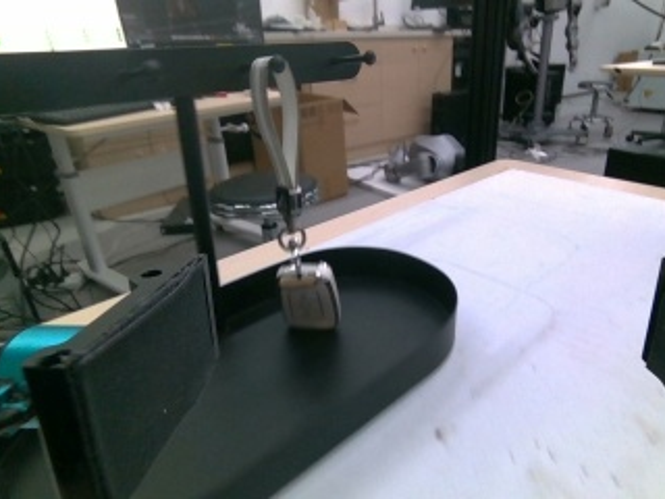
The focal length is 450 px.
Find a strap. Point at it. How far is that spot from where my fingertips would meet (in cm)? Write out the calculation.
Where the fingertips would meet: pixel (423, 279), depth ~ 11.4 cm
Strap: pixel (285, 152), depth ~ 27.2 cm
Ahead = object depth - fingertip depth = 27.2 - 11.4 = 15.8 cm
Right of the fingertips ~ -6.9 cm
Down from the fingertips ~ -6.6 cm
Straight-line distance = sqrt(ahead**2 + right**2 + down**2) = sqrt(15.8**2 + (-6.9)**2 + (-6.6)**2) = 18.5 cm
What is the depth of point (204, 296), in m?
0.088
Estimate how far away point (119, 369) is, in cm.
6.1
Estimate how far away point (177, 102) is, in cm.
25.1
